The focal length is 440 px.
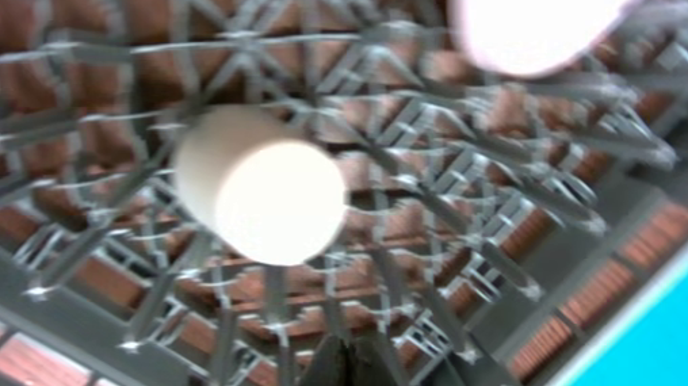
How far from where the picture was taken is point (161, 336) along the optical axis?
0.319 meters

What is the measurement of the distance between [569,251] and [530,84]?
125mm

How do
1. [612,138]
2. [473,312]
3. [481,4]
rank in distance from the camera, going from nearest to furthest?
[481,4] < [612,138] < [473,312]

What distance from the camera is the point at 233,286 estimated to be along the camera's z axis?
320 mm

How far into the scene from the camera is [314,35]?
26.8 cm

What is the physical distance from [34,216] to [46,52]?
0.105 meters

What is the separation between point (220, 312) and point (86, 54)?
18.9 cm

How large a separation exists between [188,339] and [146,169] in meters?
0.137

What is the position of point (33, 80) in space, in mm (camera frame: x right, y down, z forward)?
(-190, -69, 270)

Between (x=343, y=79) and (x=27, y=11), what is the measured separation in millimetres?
189

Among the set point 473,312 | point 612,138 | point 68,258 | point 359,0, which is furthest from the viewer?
point 473,312

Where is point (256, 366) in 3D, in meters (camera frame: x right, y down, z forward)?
(-0.068, 0.136, 0.343)

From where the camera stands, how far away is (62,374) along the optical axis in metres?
0.314

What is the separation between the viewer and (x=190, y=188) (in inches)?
8.83

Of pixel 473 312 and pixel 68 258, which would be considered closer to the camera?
pixel 68 258

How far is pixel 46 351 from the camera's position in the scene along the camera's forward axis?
0.253 meters

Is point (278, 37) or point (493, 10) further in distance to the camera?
point (278, 37)

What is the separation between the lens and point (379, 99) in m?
0.290

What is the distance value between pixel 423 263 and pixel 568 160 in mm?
129

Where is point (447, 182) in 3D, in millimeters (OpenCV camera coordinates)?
(74, -8, 313)

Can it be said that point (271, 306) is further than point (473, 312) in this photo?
No

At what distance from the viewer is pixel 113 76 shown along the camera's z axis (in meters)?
0.275

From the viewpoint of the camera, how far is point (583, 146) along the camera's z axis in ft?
1.035
